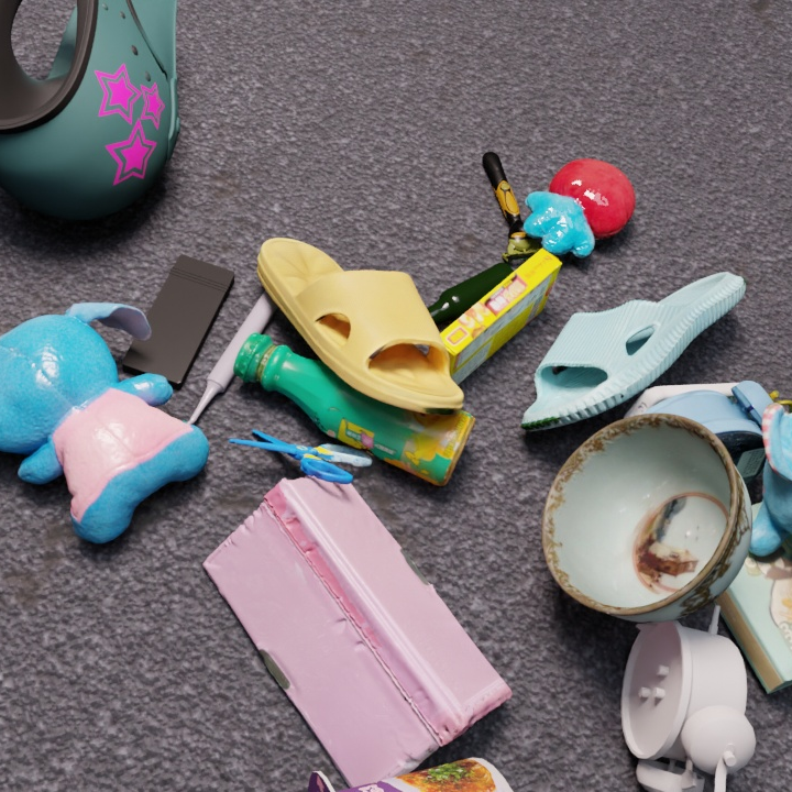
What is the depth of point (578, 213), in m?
0.98
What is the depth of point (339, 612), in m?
0.74
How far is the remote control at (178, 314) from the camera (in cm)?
92.9
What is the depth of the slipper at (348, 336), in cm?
87.0
